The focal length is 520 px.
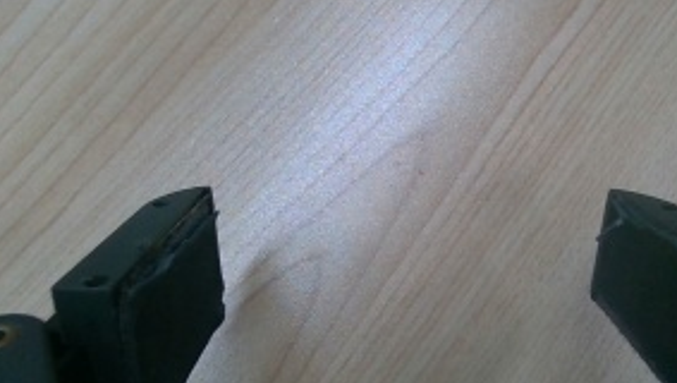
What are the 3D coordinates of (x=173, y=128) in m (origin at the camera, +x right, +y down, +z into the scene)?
(-0.041, -0.015, 0.134)

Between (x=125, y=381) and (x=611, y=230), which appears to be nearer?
(x=125, y=381)

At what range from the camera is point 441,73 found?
0.136 metres

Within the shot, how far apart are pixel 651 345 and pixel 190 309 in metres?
0.078

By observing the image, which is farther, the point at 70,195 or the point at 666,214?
the point at 70,195

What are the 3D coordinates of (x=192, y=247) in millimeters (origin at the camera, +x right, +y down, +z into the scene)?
(-24, 10, 88)

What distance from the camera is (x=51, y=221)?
0.419 ft

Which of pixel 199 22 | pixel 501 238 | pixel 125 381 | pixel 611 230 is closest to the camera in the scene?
pixel 125 381

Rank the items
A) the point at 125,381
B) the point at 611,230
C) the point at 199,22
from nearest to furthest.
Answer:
the point at 125,381 < the point at 611,230 < the point at 199,22

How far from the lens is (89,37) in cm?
14.3

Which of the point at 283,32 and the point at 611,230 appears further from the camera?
the point at 283,32

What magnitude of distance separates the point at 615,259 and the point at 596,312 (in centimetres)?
3.0

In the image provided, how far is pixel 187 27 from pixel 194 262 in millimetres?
78

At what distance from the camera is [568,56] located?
0.136m

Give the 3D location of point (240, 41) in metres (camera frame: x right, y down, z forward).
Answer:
(-0.025, -0.039, 0.141)

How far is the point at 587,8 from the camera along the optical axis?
140 mm

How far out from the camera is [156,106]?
0.136 meters

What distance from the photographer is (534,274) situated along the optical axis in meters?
0.119

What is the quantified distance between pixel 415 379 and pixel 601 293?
4.4 centimetres

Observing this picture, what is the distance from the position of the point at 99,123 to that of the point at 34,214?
0.087ft

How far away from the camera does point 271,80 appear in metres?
0.137

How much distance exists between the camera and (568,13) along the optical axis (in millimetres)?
140

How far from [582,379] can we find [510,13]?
9.5 cm
